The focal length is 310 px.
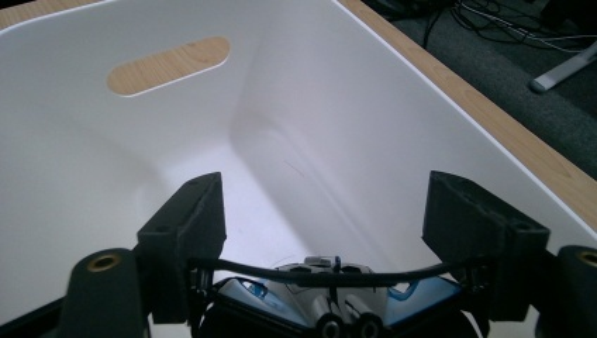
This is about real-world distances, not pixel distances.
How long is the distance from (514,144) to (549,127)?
1.192 m

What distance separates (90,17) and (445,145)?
0.189 meters

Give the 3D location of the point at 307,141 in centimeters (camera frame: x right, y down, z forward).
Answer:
(0.9, -2.4, 27.6)

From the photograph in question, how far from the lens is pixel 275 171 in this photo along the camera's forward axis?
279mm

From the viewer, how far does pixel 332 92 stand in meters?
0.210

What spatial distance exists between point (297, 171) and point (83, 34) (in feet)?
0.591

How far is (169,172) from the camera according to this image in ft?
0.878

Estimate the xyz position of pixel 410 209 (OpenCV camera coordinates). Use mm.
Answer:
(73, 26, 199)

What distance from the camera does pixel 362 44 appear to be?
169mm

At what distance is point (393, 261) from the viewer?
9.58 inches

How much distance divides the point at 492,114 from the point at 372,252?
0.224m

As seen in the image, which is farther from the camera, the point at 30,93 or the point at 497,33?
the point at 497,33

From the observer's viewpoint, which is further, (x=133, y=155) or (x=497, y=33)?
(x=497, y=33)

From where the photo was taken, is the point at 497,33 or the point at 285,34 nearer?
the point at 285,34

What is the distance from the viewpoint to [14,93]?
6.02 inches

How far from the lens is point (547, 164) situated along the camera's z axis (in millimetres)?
313

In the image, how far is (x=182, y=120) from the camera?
0.240 metres
